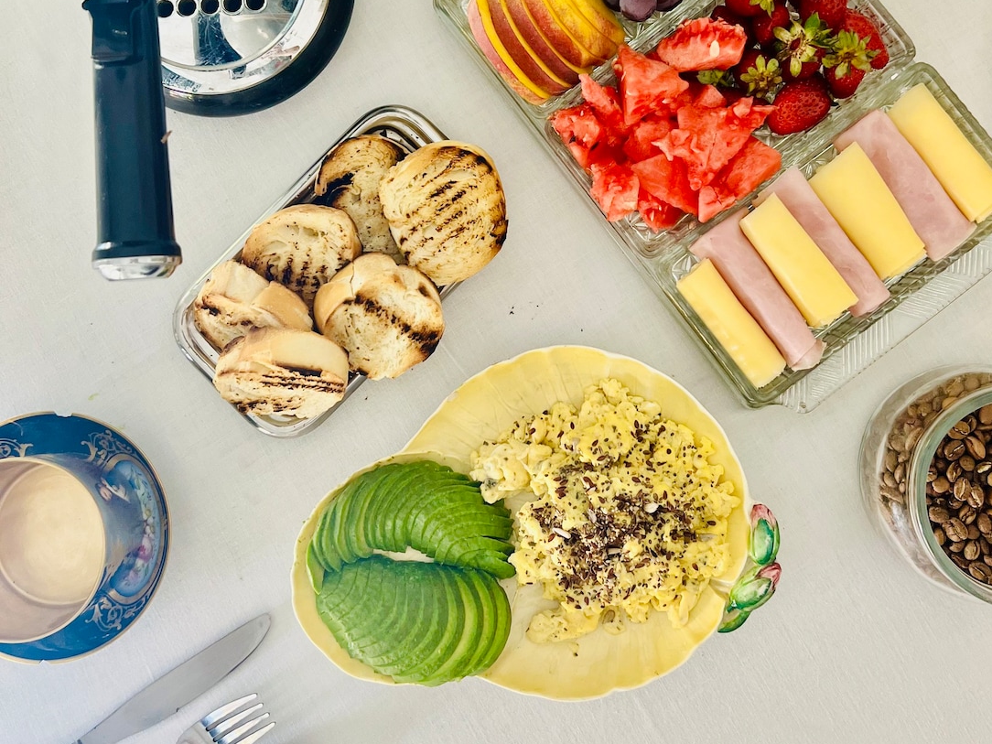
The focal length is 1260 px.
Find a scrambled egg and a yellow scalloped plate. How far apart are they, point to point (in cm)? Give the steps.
Scrambled egg: at (611, 512), depth ≈ 62.1 cm
Yellow scalloped plate: at (490, 420), depth ≈ 63.7 cm
Difference across the image ≈ 7.3 cm
Depth difference = 63.7 − 62.1 = 1.6 cm
Straight-line distance = √(difference across the image² + depth difference²) = √(7.3² + 1.6²) = 7.5 cm
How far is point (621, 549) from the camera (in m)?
0.619
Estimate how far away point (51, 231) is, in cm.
66.5
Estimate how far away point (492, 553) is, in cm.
61.7
